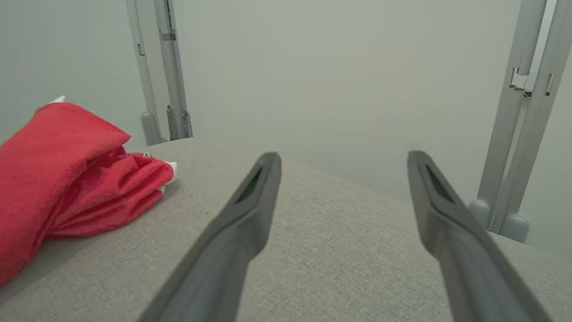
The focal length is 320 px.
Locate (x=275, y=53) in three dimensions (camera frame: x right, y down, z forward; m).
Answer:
(-0.027, -0.279, 0.819)

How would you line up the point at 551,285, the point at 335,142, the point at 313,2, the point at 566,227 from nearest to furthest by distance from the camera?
the point at 551,285 < the point at 566,227 < the point at 313,2 < the point at 335,142

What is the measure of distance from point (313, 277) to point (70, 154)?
0.824 feet

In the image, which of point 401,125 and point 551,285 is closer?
point 551,285

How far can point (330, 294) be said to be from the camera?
0.843 feet

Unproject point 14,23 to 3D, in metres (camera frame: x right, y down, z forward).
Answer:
(-0.651, -0.332, 0.813)

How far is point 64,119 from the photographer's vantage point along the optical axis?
1.207 ft

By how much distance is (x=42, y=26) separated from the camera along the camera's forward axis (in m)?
0.853

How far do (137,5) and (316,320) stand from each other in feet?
3.476

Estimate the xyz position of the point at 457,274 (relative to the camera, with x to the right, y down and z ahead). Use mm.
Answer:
(37, 25, 67)

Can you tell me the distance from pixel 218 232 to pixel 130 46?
110.0 centimetres

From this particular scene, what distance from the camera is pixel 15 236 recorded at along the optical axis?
0.919 feet

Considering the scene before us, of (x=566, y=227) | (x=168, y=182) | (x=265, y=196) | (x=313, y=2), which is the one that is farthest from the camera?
(x=313, y=2)

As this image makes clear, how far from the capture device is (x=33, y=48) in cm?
85.7

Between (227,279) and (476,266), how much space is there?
5.5 cm

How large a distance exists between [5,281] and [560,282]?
476 mm

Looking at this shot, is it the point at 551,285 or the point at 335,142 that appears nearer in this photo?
the point at 551,285

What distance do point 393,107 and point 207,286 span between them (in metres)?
0.643

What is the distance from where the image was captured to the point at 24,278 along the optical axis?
30.3 centimetres

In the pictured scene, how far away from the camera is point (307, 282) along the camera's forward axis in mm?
269

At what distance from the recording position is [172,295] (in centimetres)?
6.9

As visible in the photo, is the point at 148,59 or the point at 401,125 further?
the point at 148,59

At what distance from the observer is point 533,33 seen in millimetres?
437
